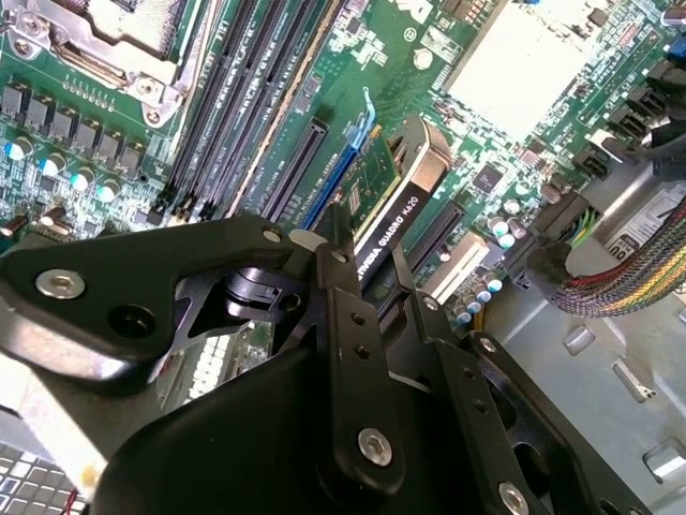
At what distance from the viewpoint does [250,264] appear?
10.1cm

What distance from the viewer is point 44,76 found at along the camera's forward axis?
183 mm

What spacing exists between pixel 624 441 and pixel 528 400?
0.300 ft

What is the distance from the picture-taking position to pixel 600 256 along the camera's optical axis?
20.2cm

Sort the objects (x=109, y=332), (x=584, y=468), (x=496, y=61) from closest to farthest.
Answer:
(x=109, y=332) → (x=584, y=468) → (x=496, y=61)

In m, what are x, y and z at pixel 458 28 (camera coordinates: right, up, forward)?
(0.049, 0.097, 0.179)

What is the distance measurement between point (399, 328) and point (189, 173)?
13.8 cm

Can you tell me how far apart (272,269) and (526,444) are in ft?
0.239

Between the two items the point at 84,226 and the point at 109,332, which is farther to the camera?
the point at 84,226

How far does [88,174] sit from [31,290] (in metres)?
0.166

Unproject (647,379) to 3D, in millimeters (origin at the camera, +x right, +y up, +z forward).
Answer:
(117, -47, 160)

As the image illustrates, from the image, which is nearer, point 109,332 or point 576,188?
point 109,332

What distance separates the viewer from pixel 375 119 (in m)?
0.197

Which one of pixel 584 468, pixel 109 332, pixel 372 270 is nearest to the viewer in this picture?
pixel 109 332

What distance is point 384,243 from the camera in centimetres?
13.6

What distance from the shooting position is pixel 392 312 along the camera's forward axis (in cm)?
12.9

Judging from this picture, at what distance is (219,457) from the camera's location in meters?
0.059

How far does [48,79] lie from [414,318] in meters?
0.188

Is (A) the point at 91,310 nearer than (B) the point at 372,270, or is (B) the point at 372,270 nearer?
(A) the point at 91,310

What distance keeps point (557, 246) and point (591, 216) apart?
0.030m

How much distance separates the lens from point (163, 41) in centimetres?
17.6

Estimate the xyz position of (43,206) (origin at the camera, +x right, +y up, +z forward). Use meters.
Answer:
(-0.152, 0.026, 0.214)

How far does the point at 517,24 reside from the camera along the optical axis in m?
0.176
